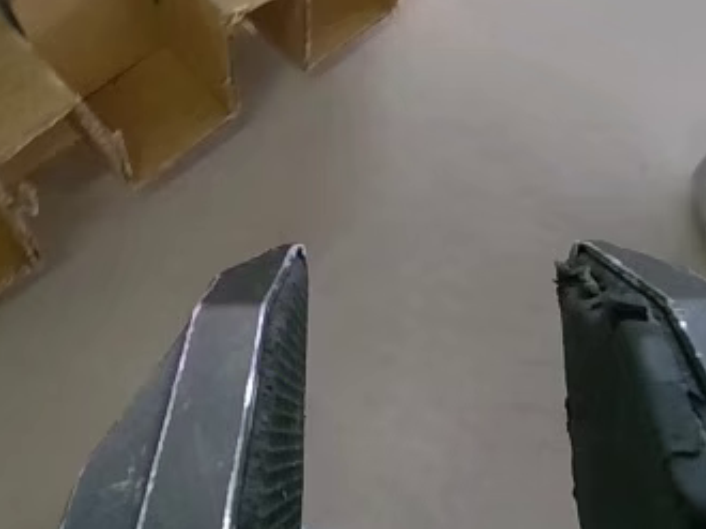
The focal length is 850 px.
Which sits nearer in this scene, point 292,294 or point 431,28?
point 292,294

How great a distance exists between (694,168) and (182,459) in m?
0.145

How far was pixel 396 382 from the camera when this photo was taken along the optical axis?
0.494 ft

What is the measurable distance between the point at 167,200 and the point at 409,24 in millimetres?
67

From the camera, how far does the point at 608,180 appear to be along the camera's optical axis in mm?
173

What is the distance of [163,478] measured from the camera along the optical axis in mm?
62

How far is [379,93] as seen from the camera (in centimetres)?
17.8

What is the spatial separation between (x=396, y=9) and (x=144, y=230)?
0.075m

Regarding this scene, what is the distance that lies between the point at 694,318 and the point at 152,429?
4.6 centimetres

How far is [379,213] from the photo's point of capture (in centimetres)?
16.6

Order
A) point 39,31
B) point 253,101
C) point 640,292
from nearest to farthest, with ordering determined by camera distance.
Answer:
point 640,292
point 39,31
point 253,101

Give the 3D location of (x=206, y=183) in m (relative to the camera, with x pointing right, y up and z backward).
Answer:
(-0.029, 0.016, -0.167)

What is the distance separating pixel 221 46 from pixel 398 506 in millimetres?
84

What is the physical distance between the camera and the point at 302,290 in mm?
95

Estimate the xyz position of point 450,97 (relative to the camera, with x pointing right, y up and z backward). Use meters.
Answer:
(0.021, 0.036, -0.179)

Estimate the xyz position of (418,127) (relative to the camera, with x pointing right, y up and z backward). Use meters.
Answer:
(0.014, 0.029, -0.175)

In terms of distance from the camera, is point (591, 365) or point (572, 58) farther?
point (572, 58)

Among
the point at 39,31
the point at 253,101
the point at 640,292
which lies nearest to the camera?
the point at 640,292

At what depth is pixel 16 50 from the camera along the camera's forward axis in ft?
0.447

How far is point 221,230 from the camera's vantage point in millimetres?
163

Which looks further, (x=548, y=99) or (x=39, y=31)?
(x=548, y=99)

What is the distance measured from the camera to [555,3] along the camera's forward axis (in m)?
0.191

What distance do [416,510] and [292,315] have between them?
0.067m
